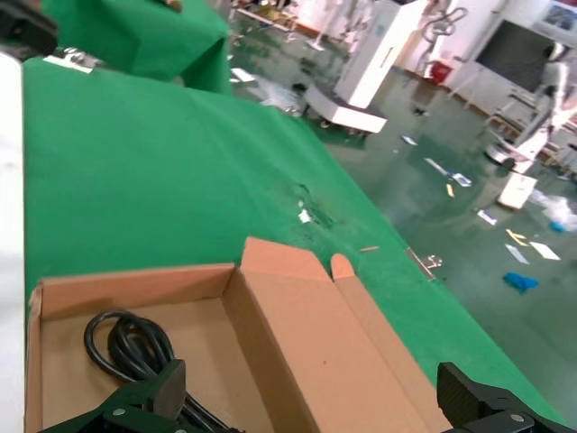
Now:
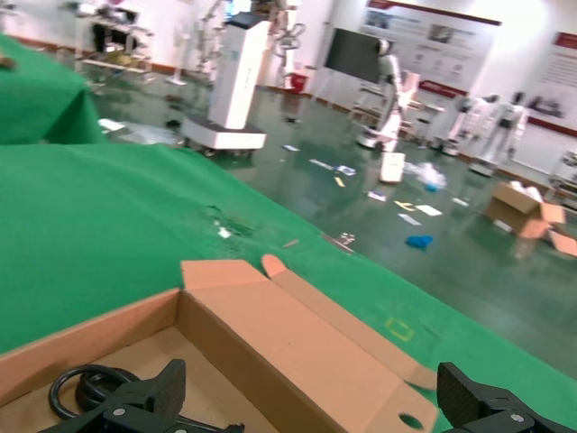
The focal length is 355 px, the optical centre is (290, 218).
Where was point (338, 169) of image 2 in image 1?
[453, 176]
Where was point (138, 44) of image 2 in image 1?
[290, 2]
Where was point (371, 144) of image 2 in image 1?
[501, 159]
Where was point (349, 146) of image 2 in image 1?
[473, 154]
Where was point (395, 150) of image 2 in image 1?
[527, 172]
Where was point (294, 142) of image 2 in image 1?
[414, 136]
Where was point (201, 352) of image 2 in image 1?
[236, 335]
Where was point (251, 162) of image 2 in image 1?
[364, 145]
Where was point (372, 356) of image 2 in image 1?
[414, 409]
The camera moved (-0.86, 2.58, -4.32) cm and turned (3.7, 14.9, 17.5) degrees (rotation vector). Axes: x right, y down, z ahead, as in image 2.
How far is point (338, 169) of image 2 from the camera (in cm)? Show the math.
Same point in image 1: (453, 176)
Lens distortion: small
With the camera's turn undone = (453, 176) rotated by (-3.7, -14.9, -17.5) degrees = (337, 171)
Parallax in y = 171 − 169 = 2 px, too small to triangulate
Depth ≈ 407.4 cm
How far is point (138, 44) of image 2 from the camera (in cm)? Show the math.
Same point in image 1: (290, 2)
Lens distortion: small
With the camera's turn undone = (290, 2) rotated by (-3.7, -14.9, -17.5) degrees = (134, 45)
Parallax in x = 134 − 138 = -4 px, too small to triangulate
Depth ≈ 535.1 cm
